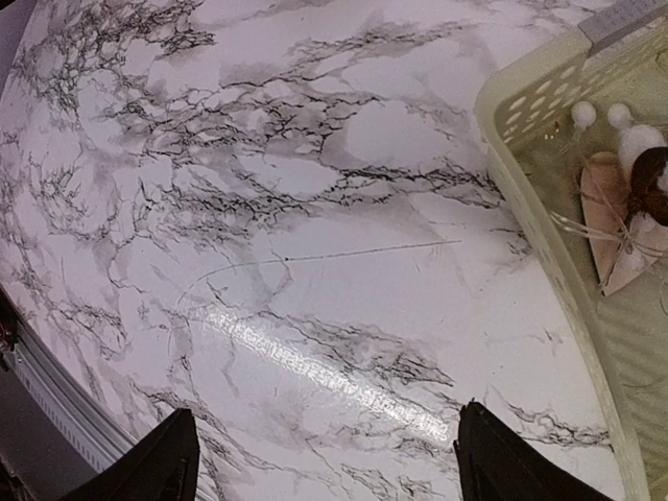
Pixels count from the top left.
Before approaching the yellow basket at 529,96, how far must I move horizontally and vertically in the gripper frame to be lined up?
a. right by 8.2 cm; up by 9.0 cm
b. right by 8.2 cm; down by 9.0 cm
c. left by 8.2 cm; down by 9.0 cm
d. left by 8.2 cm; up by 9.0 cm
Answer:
a
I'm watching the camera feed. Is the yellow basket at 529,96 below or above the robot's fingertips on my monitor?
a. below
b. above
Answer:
b
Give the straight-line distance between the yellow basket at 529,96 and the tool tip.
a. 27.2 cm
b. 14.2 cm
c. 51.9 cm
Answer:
b
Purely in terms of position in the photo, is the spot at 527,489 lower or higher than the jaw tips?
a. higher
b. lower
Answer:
b
